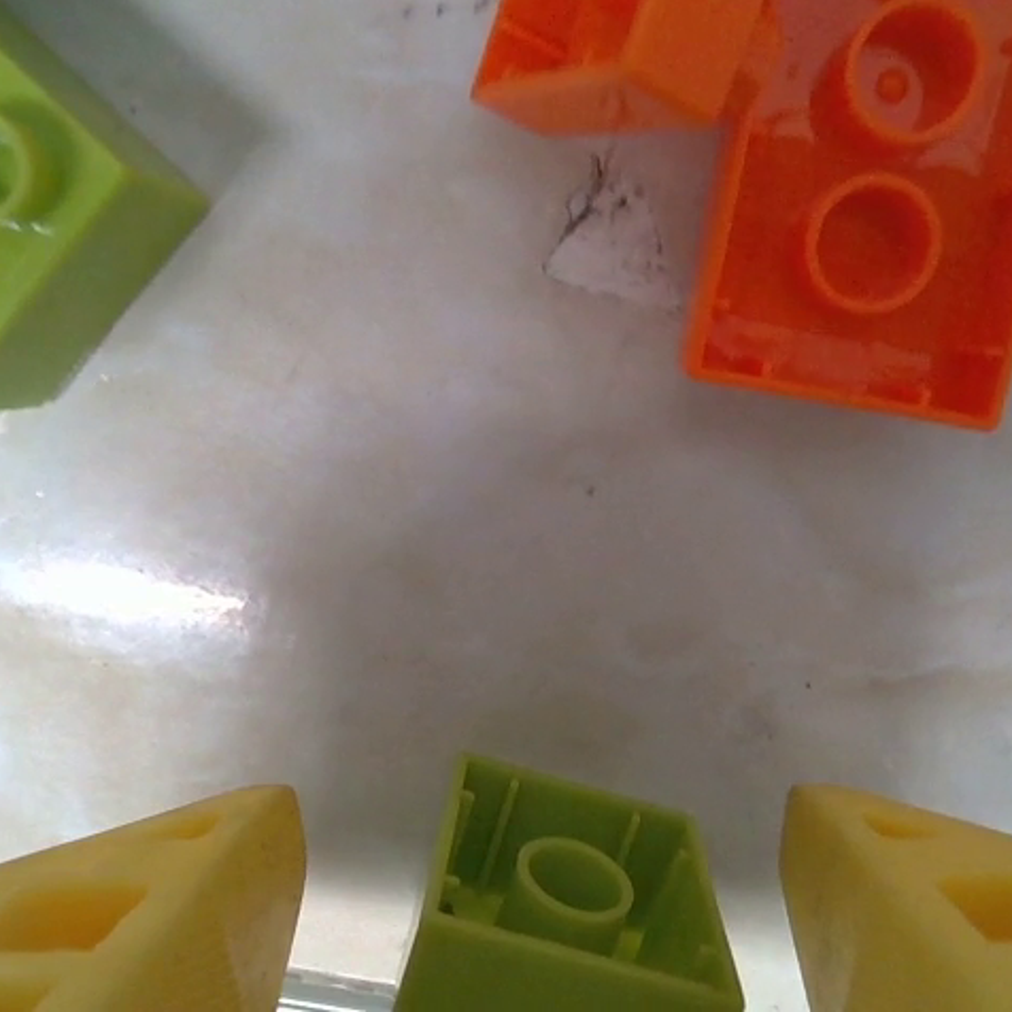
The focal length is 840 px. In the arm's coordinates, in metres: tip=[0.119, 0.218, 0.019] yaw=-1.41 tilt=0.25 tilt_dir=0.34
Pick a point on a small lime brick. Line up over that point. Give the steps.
Small lime brick: at (572, 894)
Spot straight below the gripper: (543, 826)
Error right in the image ≈ 0.003 m
Error up in the image ≈ -0.009 m
Image right, in the arm's axes = (cos(yaw), sin(yaw)) = (cos(-1.41), sin(-1.41)) = (0.160, -0.987)
Image up, in the arm's axes = (-sin(yaw), cos(yaw)) = (0.987, 0.160)
Move = error right * image right + error up * image up = 0.003 * (0.160, -0.987) + (-0.009) * (0.987, 0.160) = (-0.008, -0.004) m
New position = tip + move = (0.119, 0.218) + (-0.008, -0.004) = (0.111, 0.214) m
Length of the move = sqrt((-0.008)^2 + (-0.004)^2) = 0.009 m
Lined up before moving (within 0.02 m)? 0.009 < 0.02, so yes
